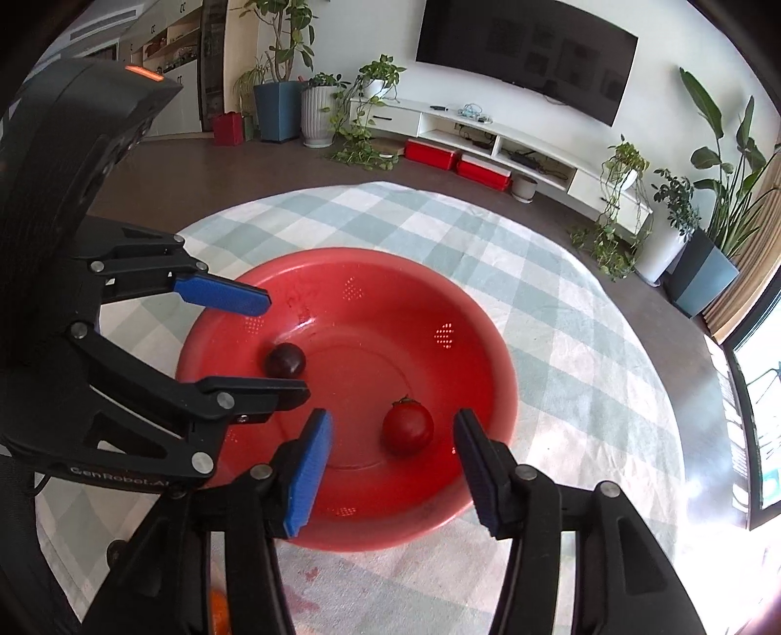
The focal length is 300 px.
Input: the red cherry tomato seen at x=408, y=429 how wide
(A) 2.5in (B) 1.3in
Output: B
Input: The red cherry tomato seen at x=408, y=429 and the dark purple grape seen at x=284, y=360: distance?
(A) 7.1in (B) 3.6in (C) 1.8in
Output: B
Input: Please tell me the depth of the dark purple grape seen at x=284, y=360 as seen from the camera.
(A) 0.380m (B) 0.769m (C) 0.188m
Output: C
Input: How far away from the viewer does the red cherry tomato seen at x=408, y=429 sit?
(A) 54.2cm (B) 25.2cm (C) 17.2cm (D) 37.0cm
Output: C
